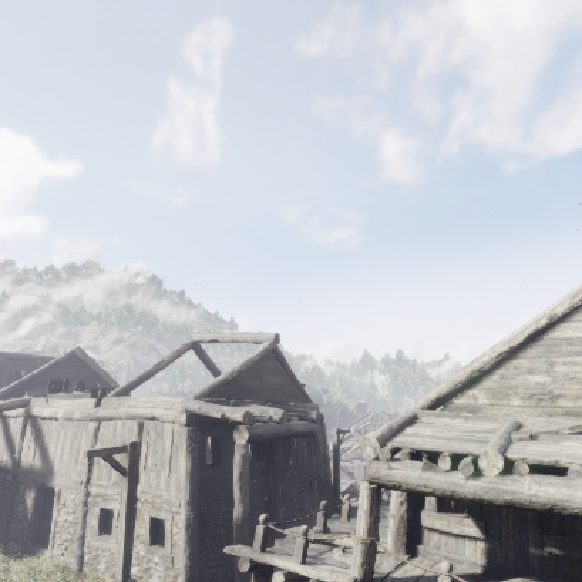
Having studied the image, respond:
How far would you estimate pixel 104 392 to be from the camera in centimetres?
1862

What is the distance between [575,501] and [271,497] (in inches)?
488

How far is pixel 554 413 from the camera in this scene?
369 inches

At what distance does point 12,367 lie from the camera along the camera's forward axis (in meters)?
27.4

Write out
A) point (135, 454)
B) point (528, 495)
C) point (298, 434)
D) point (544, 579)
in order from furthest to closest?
point (298, 434) → point (135, 454) → point (544, 579) → point (528, 495)

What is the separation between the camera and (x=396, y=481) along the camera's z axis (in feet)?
27.3

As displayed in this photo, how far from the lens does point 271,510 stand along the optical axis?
16.8 metres

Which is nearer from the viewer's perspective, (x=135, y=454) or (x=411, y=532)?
(x=411, y=532)

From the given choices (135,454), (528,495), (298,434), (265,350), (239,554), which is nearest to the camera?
(528,495)

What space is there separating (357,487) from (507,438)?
26.9 m

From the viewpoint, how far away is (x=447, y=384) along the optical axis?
10.6 meters

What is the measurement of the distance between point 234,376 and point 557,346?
34.4ft

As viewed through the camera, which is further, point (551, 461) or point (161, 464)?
point (161, 464)

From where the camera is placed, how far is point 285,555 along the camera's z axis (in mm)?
9405

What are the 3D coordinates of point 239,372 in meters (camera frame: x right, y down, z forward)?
(-1.93, 3.15, 16.74)

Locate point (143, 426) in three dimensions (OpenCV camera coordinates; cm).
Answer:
(-510, 475, 1521)

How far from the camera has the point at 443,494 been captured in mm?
7873

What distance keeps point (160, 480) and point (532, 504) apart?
11.1 metres

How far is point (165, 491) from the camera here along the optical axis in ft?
45.4

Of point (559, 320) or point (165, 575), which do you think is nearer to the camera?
point (559, 320)

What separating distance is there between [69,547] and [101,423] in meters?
4.39

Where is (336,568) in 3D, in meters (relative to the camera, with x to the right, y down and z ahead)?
(0.89, 5.52, 8.61)

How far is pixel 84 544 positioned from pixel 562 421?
1524 cm
